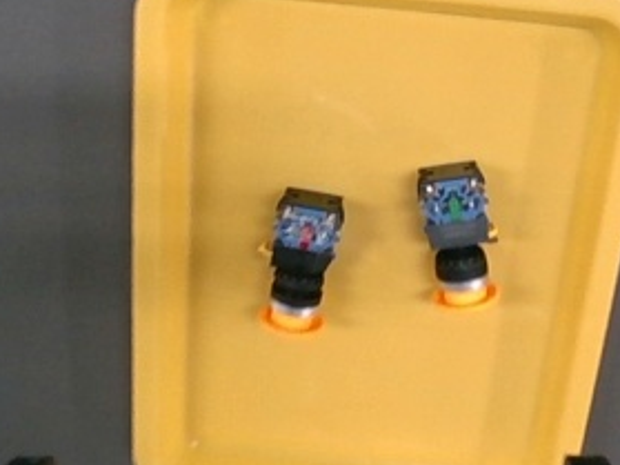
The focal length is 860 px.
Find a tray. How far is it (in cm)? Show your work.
Position in the image: (367, 67)
Edges: (131, 223), (618, 271)
Size in the image = sqrt((618 - 131)^2 + (271 - 223)^2) = 489 px
True size ≈ 26.8 cm
Depth = focal length * true size / size in the image = 860 * 26.8 / 489 = 47.1 cm
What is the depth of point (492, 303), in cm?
47.6
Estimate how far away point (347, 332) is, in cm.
51.7
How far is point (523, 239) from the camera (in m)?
0.494
